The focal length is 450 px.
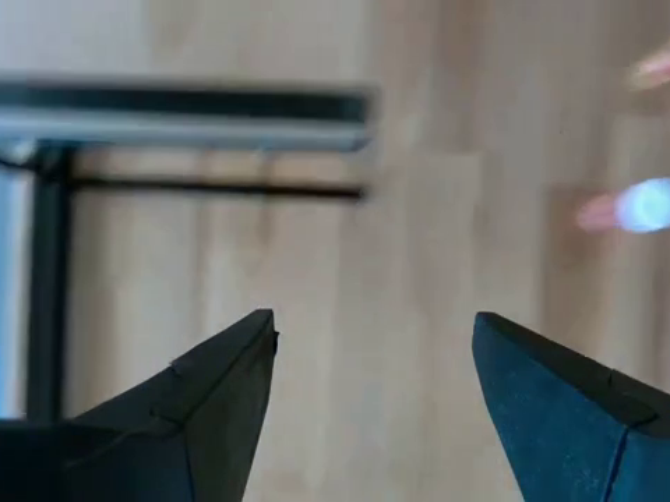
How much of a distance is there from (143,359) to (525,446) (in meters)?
0.285

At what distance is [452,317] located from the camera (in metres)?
0.297

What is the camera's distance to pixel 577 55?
293 millimetres

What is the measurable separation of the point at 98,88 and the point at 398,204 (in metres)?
0.189

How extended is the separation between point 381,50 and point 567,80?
0.405ft

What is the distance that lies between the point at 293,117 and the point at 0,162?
19.7 cm

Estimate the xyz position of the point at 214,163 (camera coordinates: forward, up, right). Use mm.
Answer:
(309, 59, -82)

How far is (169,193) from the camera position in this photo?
1.021 ft

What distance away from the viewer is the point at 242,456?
0.264 ft

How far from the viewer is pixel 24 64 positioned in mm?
319

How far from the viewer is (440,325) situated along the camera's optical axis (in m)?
0.297

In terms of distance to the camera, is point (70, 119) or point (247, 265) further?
point (247, 265)

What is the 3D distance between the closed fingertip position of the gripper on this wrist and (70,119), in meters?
0.139

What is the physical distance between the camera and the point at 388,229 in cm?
30.1

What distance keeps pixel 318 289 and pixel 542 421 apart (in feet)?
0.757

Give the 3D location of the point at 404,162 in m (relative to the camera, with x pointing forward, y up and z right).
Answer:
(0.300, 0.059, 0.046)

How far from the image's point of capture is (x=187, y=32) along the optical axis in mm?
311

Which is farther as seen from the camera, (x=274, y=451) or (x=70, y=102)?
(x=274, y=451)

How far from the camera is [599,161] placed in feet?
0.955

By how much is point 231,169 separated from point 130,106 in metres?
0.147

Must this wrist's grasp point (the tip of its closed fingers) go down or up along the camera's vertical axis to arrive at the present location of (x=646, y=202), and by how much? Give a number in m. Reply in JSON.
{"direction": "up", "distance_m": 0.045}

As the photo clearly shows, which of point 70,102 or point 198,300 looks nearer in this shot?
point 70,102

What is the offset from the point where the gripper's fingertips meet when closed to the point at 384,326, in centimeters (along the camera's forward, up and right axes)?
(19.1, -3.1, 2.1)

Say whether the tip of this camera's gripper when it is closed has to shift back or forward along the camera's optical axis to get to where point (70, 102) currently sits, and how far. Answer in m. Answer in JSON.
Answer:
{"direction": "forward", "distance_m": 0.055}

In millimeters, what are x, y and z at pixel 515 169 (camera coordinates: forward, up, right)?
(295, 54, 119)
